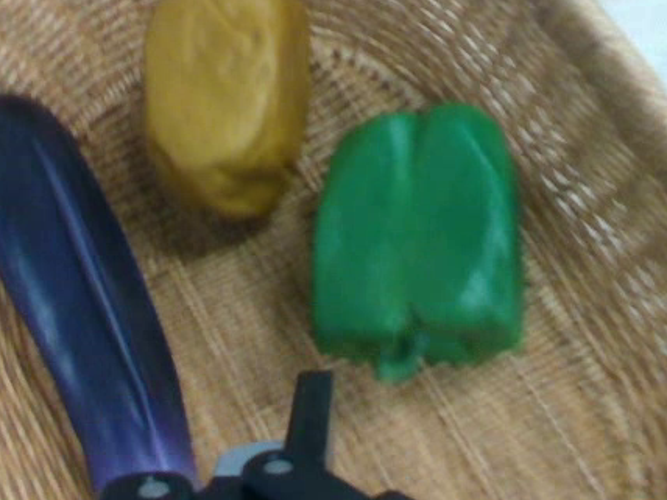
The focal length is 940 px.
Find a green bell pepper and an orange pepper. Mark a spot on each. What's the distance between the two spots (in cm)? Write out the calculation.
Green bell pepper: pixel (419, 240), depth ≈ 27.4 cm
Orange pepper: pixel (226, 83), depth ≈ 30.0 cm
Gap in the image plane ≈ 7.8 cm
Depth gap = 30.0 - 27.4 = 2.6 cm
Straight-line distance = √(gap in the image plane² + depth gap²) = √(7.8² + 2.6²) = 8.2 cm
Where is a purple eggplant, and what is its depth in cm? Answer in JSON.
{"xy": [69, 285], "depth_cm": 31.2}
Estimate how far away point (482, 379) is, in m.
0.326
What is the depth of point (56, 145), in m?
0.327
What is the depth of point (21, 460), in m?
0.323
